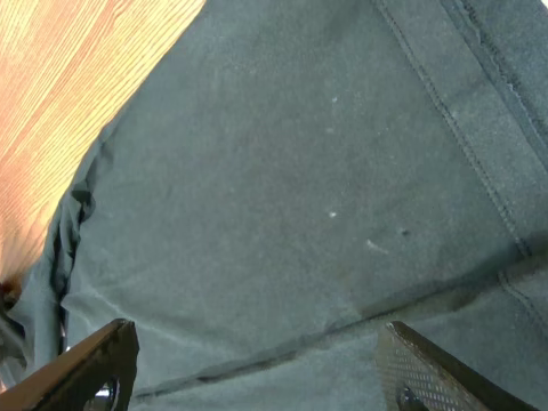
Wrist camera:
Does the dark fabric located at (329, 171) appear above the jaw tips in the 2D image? Yes.
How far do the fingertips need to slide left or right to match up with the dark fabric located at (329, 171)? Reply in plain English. That's 1.6 in right.
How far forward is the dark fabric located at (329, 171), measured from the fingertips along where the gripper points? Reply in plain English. It's 5.2 in.
